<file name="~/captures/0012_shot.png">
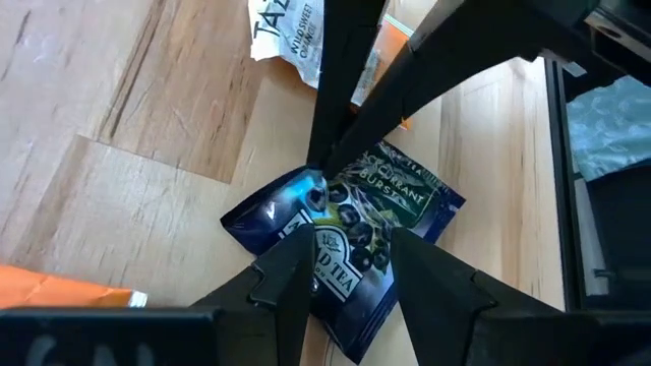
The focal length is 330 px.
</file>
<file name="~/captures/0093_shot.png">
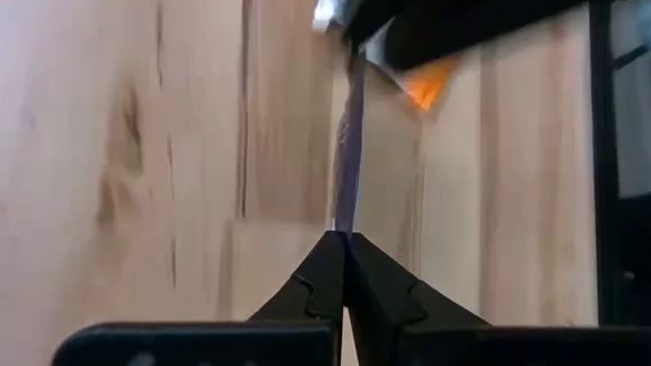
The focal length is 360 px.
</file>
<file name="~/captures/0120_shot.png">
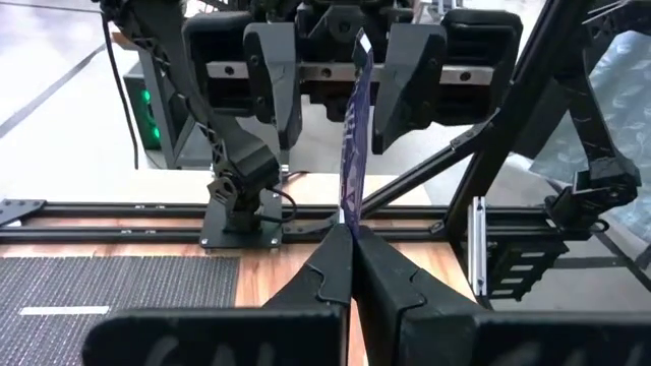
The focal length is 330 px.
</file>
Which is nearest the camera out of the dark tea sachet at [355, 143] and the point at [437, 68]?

dark tea sachet at [355, 143]

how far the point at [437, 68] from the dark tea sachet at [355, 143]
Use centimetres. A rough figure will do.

11

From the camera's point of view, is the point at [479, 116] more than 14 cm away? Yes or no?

Yes

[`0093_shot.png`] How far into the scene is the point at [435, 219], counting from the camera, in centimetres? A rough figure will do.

18

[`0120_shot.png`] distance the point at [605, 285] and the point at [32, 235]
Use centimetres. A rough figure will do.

217

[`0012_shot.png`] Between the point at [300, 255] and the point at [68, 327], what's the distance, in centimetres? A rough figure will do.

5

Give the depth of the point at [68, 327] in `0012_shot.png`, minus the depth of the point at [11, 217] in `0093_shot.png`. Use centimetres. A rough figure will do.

-8

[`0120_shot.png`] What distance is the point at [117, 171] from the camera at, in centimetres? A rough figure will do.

64

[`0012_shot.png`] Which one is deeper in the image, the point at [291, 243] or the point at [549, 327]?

point at [291, 243]

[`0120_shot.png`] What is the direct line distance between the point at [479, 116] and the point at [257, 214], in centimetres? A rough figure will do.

39

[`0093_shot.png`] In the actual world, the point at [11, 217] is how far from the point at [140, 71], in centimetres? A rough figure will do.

7

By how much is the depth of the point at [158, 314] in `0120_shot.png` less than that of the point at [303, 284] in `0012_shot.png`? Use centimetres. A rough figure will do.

5

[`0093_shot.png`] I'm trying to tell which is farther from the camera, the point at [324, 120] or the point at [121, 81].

point at [324, 120]

